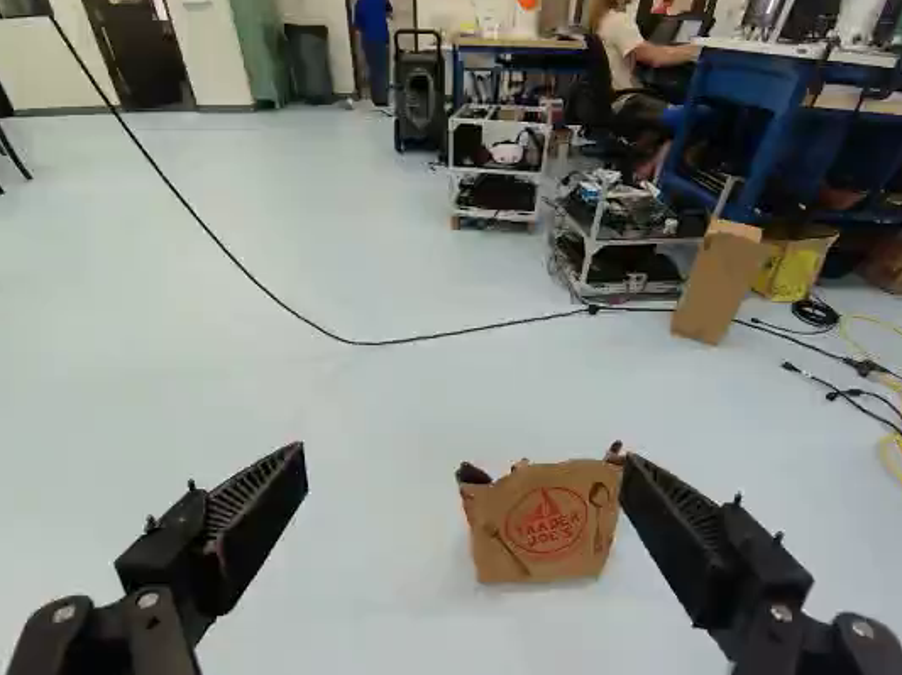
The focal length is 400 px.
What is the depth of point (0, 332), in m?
1.598
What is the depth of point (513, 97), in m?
3.818
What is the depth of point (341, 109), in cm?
554.8
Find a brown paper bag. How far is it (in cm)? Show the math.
Location: (542, 521)
Endpoints: (469, 523), (616, 518)
Size in pixels = sqrt((616 - 469)^2 + (523 - 518)^2) = 147 px
Physical size ≈ 32.5 cm
Depth = focal length * physical size / size in pixels = 400 * 32.5 / 147 = 88.4 cm
